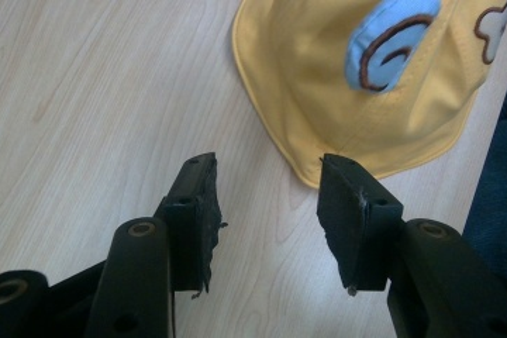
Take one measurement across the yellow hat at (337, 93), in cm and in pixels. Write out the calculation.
Physical size ~ 14.7 cm
Endpoints: (248, 93), (475, 93)
Apparent size = 475 - 248 = 227 px
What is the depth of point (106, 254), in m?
0.239
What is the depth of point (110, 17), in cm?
26.4
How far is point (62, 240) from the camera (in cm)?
24.2
